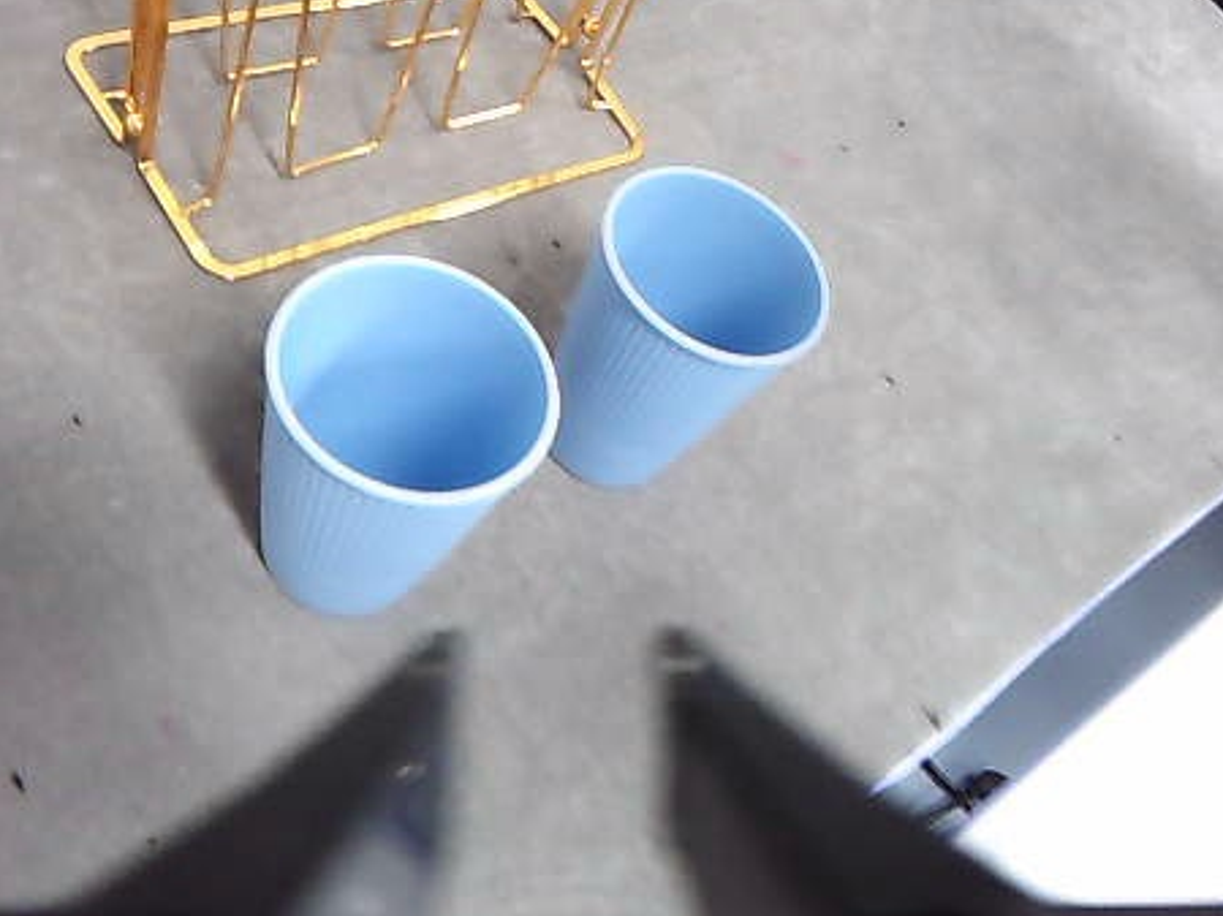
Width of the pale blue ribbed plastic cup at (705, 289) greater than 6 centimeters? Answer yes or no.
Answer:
yes
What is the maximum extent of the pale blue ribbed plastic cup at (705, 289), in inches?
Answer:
approximately 5 inches
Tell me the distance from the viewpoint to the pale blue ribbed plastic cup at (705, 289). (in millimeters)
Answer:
approximately 458 millimeters
